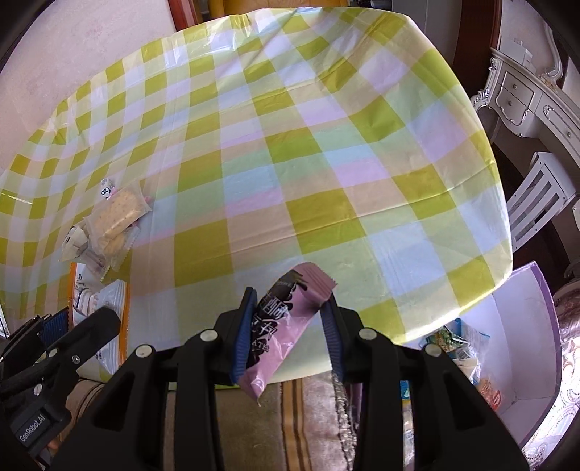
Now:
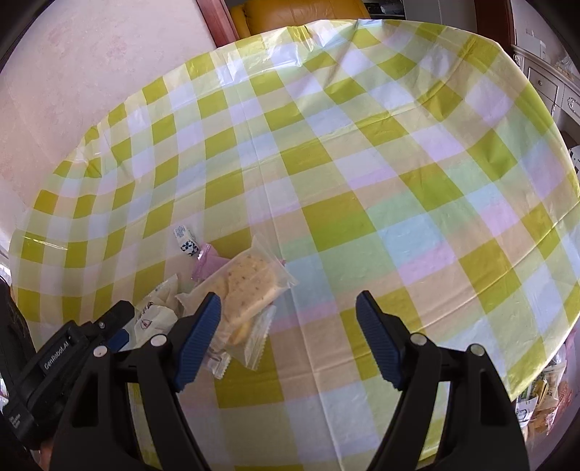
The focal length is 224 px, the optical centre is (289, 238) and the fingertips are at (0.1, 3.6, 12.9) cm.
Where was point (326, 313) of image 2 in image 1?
[167, 234]
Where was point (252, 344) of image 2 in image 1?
[118, 252]
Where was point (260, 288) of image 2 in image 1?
[125, 211]
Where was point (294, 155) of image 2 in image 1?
[196, 125]
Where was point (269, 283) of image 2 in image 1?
[131, 207]
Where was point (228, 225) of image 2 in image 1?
[135, 177]
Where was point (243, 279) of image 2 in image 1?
[118, 205]
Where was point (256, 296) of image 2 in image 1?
[122, 215]
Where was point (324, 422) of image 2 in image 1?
[146, 311]
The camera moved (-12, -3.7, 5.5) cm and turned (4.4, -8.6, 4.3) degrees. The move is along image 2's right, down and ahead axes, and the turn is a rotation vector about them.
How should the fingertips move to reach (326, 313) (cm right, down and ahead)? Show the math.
Match in image 1: (167, 234)
Lens distortion: too large to triangulate
Estimated depth ≈ 16.4 cm
Right of the camera ≈ 2.9 cm
Down from the camera ≈ 5.7 cm
Offset = (right, down, depth) - fingertips = (2.9, 5.7, 16.4) - (0.1, 3.6, 12.9) = (2.8, 2.1, 3.5) cm
Would the fingertips close on that exact spot? no
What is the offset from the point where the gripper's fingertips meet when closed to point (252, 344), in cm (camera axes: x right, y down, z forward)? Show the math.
Match in image 1: (118, 252)
Lens distortion: too large to triangulate
Estimated depth ≈ 15.2 cm
Right of the camera ≈ -2.7 cm
Down from the camera ≈ 7.9 cm
Offset = (right, down, depth) - fingertips = (-2.7, 7.9, 15.2) - (0.1, 3.6, 12.9) = (-2.8, 4.3, 2.3) cm
Would the fingertips close on that exact spot? no
